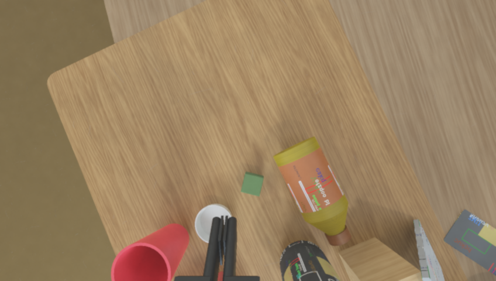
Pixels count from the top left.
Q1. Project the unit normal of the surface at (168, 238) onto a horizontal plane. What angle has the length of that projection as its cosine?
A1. 6°

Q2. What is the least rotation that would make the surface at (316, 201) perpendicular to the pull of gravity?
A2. 18°

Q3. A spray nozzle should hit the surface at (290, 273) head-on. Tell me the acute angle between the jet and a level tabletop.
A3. 0°

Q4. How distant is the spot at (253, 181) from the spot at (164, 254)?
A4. 13.6 cm

